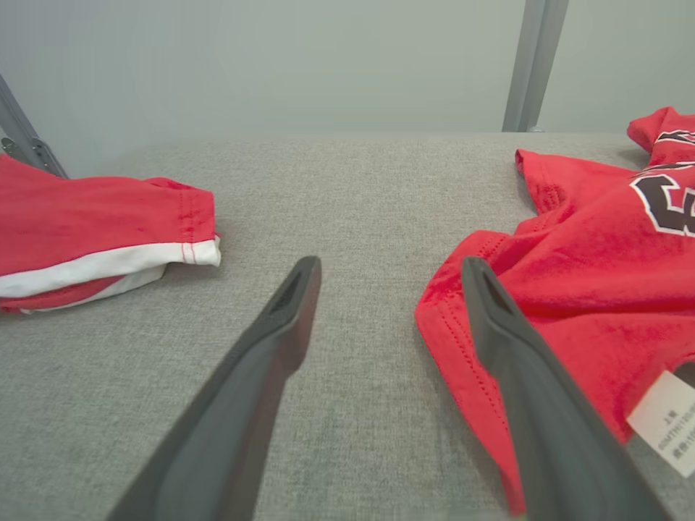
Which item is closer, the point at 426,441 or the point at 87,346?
the point at 426,441

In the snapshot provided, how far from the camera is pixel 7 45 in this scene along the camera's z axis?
55.4 cm

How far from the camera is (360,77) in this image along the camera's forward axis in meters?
0.584

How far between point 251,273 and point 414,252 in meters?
0.096

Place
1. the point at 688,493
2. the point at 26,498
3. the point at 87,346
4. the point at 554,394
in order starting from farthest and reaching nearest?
1. the point at 87,346
2. the point at 26,498
3. the point at 688,493
4. the point at 554,394

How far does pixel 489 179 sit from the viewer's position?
0.861 ft

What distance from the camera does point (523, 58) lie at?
547 millimetres

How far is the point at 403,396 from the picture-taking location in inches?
6.01

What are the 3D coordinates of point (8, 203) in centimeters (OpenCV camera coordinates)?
(-20.2, -3.4, 21.8)

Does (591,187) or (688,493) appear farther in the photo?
(591,187)

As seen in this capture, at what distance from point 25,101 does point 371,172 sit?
0.691 meters

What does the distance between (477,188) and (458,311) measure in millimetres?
130

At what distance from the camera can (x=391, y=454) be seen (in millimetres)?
139

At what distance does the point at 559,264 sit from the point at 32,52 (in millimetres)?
793

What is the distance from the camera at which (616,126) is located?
613 mm

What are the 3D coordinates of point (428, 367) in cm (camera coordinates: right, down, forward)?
(3.7, 4.9, 16.0)

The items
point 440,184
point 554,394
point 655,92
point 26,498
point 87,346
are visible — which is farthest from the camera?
point 655,92

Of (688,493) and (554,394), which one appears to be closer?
(554,394)

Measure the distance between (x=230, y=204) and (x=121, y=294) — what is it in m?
0.093

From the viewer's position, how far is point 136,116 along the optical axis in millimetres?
636

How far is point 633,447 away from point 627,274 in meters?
0.082

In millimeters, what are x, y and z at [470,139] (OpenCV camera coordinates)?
(112, -111, 313)

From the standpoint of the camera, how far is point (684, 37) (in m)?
0.501
